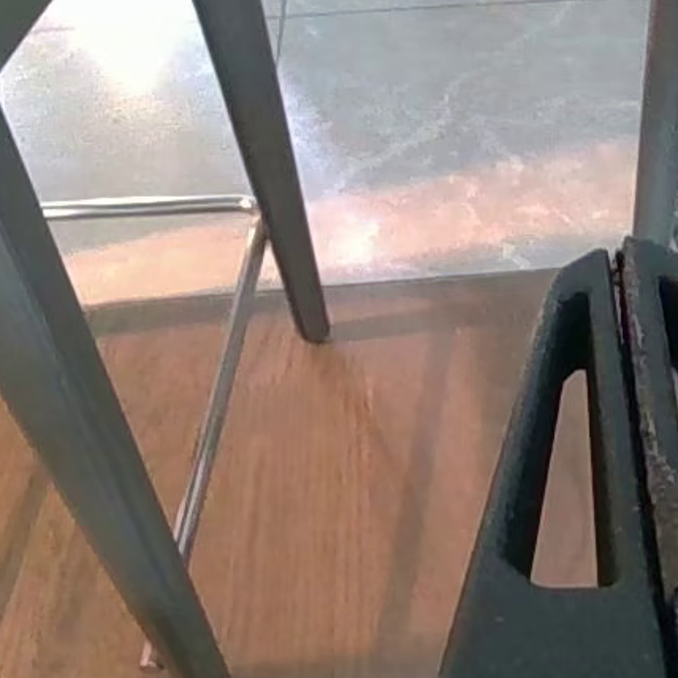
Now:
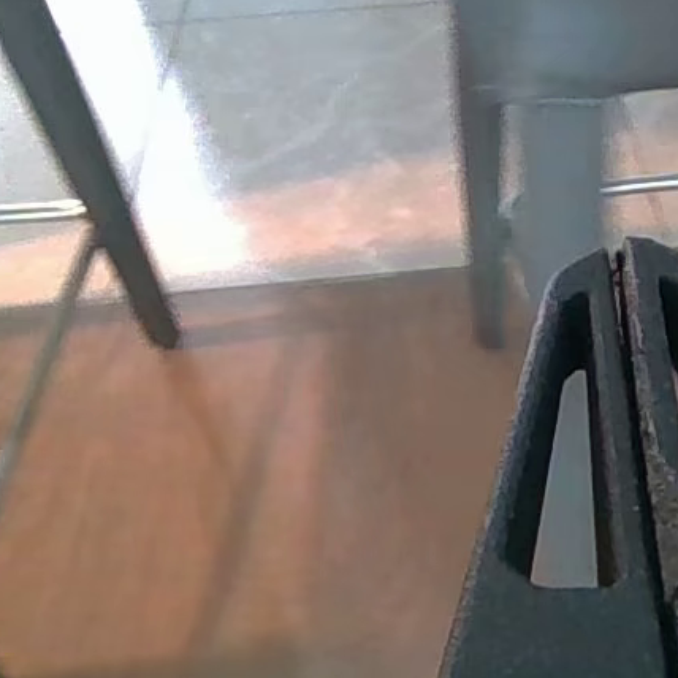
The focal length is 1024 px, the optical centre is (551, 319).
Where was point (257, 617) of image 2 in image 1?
[444, 611]
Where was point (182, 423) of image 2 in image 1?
[342, 418]
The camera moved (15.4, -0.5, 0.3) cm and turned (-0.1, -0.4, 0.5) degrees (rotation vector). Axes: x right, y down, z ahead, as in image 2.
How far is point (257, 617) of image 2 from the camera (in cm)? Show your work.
Same point in image 1: (444, 611)
Lens distortion: small
With the camera's turn undone = (444, 611) rotated by (0.1, 0.4, -0.5) degrees = (454, 610)
Disparity in x = 454 − 257 = 197 px
Pixels from centre = 454 − 551 = -97 px
Depth = (focal length × move right − pixels from centre × move ahead) / disparity = (1024 × 15.4 − (-97) × 0.3) / 197 = (15769.6 − (-29.1)) / 197 = 15798.7 / 197 = 80.2 cm
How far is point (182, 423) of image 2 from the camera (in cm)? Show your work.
Same point in image 1: (342, 418)
Lens distortion: small
With the camera's turn undone = (342, 418) rotated by (0.1, 0.4, -0.5) degrees = (350, 418)
Disparity in x = 350 − 182 = 168 px
Pixels from centre = 350 − 551 = -201 px
Depth = (focal length × move right − pixels from centre × move ahead) / disparity = (1024 × 15.4 − (-201) × 0.3) / 168 = (15769.6 − (-60.3)) / 168 = 15829.9 / 168 = 94.2 cm
